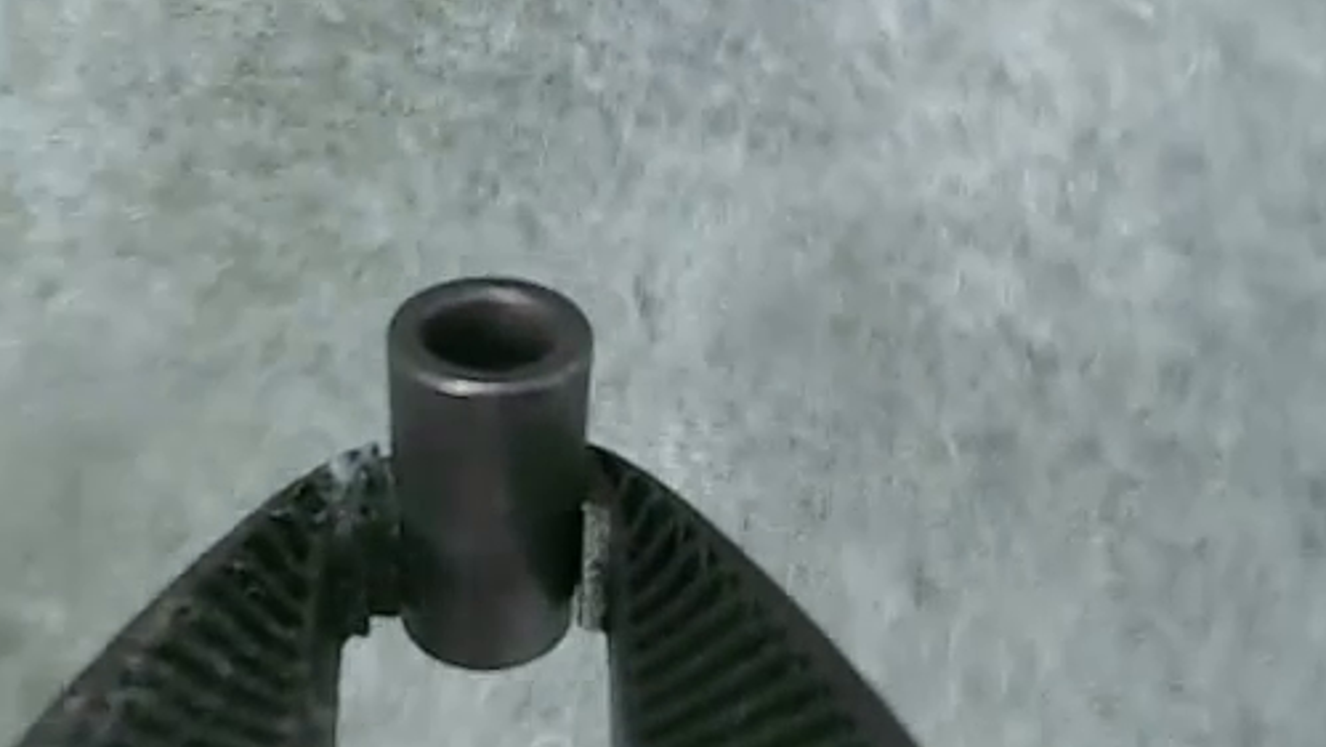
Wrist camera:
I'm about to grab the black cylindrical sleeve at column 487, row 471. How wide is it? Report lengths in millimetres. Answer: 20 millimetres.
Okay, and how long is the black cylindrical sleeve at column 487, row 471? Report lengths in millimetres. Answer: 42 millimetres.
